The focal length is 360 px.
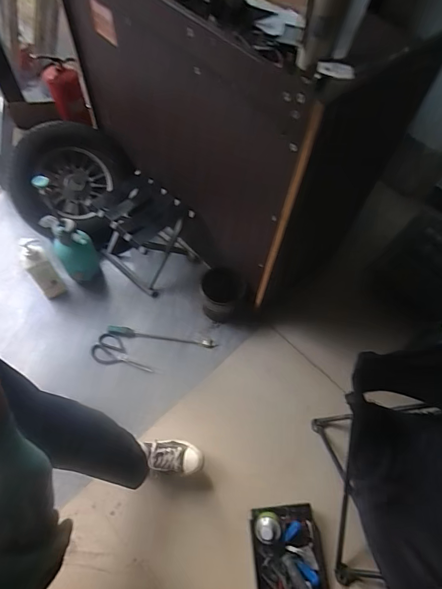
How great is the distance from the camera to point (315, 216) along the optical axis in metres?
1.56

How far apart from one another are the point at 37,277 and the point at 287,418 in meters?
1.02

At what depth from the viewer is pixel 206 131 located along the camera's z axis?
3.905ft

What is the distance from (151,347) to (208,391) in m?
0.26

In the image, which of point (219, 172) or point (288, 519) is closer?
point (288, 519)

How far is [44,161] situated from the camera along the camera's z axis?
139.4cm

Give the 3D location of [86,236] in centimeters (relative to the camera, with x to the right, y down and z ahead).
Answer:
(-47.3, -20.2, 126.2)

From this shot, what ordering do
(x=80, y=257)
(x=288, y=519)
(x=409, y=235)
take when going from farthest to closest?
(x=409, y=235), (x=80, y=257), (x=288, y=519)

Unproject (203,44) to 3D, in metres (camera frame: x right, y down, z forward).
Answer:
(-0.038, -0.532, 0.763)

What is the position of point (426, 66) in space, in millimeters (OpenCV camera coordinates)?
(449, -497, 784)

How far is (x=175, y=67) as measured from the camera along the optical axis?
91.8cm

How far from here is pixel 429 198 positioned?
155.4 cm

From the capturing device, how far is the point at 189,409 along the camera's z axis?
4.016ft

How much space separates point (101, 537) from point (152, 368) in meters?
0.51

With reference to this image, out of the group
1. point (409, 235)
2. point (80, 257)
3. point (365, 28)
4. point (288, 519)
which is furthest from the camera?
point (409, 235)

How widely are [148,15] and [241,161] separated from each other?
0.54m

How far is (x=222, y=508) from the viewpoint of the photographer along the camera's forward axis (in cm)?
105.6

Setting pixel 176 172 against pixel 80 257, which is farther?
pixel 176 172

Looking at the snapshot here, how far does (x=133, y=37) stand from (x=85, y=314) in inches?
35.63

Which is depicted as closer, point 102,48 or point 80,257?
point 102,48

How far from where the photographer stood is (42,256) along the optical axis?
1242 mm

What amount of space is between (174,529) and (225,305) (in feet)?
2.32

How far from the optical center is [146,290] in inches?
55.80
